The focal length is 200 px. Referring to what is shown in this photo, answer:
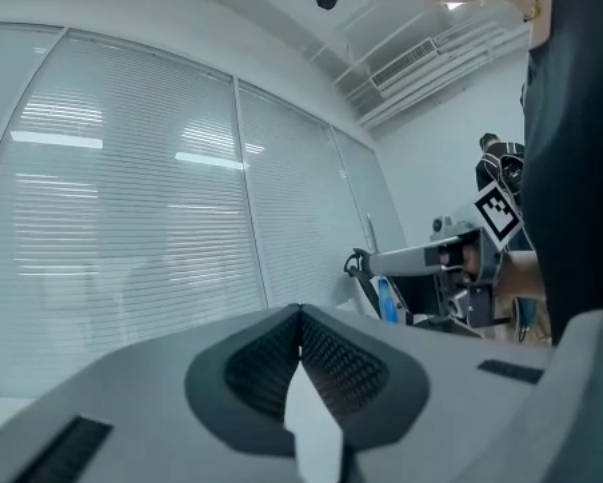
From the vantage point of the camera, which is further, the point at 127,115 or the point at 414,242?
the point at 414,242

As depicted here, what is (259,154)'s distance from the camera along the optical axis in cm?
109.5

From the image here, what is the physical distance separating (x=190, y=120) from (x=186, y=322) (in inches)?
37.38

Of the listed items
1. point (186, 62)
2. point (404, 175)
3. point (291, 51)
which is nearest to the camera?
point (186, 62)

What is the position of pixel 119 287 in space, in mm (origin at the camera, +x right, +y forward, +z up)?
(-628, 566, -189)

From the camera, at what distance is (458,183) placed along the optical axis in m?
2.047

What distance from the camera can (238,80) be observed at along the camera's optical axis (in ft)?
3.526

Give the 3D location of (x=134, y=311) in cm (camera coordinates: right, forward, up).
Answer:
(-58.0, 58.7, -27.2)

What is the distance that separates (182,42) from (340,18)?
179.2 centimetres

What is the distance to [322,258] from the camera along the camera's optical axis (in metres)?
1.260

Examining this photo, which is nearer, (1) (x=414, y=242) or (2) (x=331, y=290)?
(2) (x=331, y=290)

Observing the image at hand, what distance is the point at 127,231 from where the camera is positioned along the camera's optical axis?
0.609m

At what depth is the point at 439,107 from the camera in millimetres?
2042

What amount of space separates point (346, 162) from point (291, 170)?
2.748 feet

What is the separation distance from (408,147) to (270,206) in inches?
93.33

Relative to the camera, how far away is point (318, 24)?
4.642 feet

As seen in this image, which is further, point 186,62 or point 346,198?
point 346,198

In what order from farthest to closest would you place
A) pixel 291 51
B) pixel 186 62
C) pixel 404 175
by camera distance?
pixel 404 175 > pixel 291 51 > pixel 186 62

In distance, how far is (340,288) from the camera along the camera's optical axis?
131.2 cm

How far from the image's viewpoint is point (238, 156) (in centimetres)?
99.3

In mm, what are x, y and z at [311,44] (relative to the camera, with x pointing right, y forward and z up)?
(145, 1780, 2432)

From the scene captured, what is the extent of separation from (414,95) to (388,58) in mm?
762

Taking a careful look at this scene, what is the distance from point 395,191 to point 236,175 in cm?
227.5
